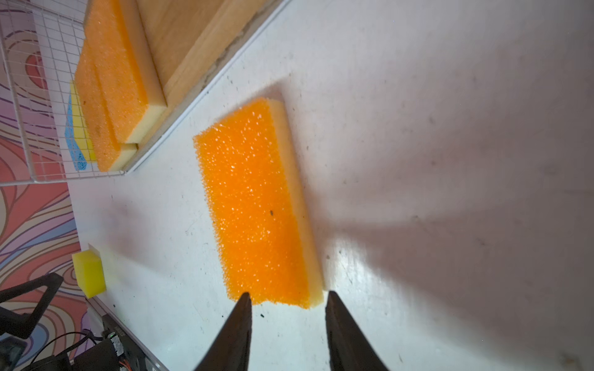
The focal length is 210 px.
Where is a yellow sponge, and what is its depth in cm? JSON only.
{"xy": [87, 262], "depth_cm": 43.0}
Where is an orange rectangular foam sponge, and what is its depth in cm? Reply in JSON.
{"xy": [244, 148], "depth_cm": 12.4}
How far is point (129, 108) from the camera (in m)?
0.18
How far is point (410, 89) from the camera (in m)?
0.09
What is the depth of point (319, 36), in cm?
10.7
